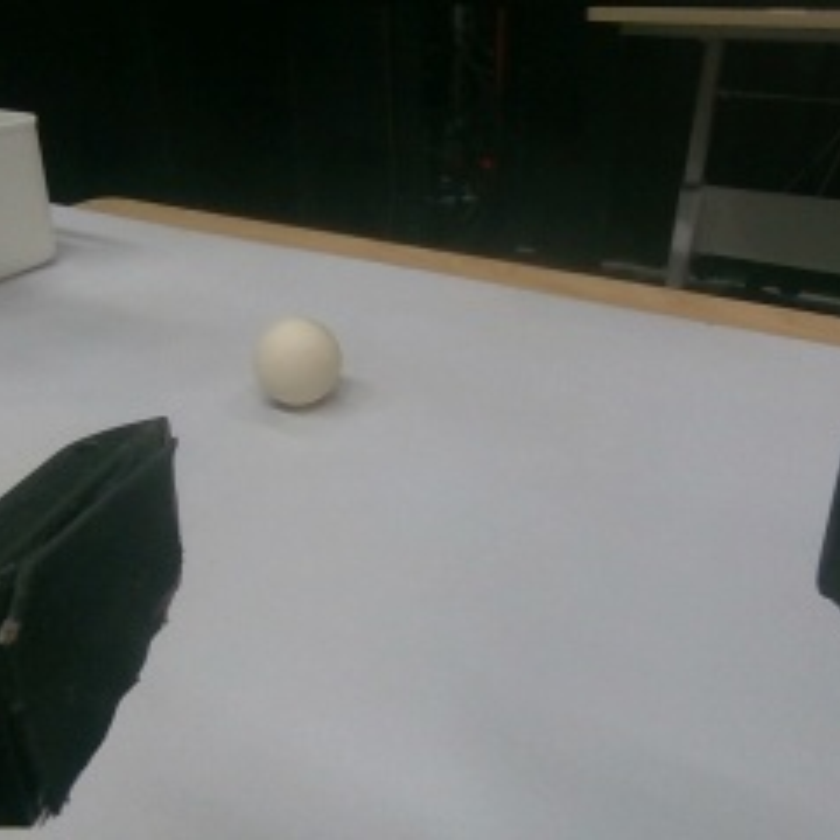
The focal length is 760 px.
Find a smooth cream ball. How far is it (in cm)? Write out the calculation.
Pixel: (295, 358)
Edges: (257, 362), (341, 362)
Size in pixels = 341 - 257 = 84 px
Real size ≈ 3.6 cm
Depth = focal length * real size / size in pixels = 760 * 3.6 / 84 = 32.6 cm
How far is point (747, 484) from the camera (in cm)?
29.4
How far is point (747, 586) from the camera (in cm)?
24.7
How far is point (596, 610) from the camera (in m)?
0.238
